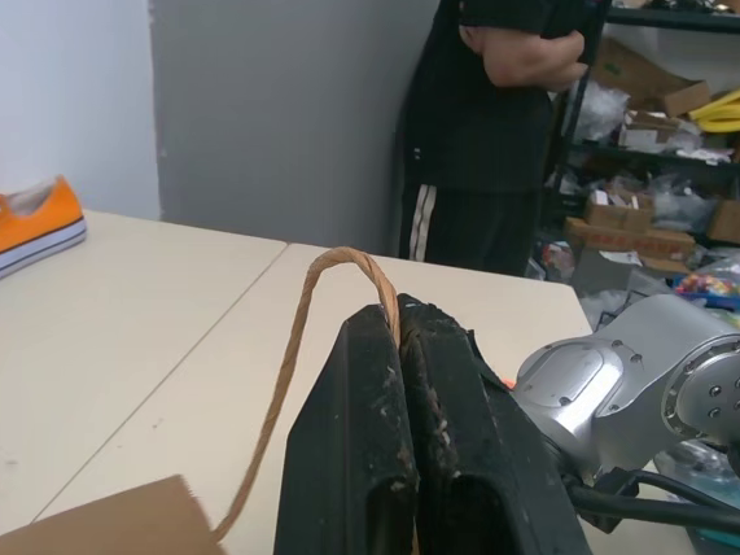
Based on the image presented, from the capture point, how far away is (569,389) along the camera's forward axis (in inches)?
9.37

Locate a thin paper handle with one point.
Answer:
(297, 324)

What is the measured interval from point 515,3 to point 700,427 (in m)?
0.800

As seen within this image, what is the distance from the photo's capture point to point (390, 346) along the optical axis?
0.247ft

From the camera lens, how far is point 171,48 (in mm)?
855

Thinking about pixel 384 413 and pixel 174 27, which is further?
pixel 174 27

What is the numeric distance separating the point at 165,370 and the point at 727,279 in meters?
1.702

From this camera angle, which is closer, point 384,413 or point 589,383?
point 384,413

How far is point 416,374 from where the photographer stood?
7.1 centimetres

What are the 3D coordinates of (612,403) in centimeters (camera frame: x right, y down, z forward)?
(10.9, 5.7, 23.2)

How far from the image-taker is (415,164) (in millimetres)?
1040

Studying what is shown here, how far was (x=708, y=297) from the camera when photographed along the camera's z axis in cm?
155.6

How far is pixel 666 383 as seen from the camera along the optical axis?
22.9cm

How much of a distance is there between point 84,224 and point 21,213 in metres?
0.069

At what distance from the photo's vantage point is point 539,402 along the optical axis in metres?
0.238

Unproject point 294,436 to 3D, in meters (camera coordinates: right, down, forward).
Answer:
(-0.010, 0.021, 0.067)

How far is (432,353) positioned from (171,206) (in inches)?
38.54

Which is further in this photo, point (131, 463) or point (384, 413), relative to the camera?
point (131, 463)
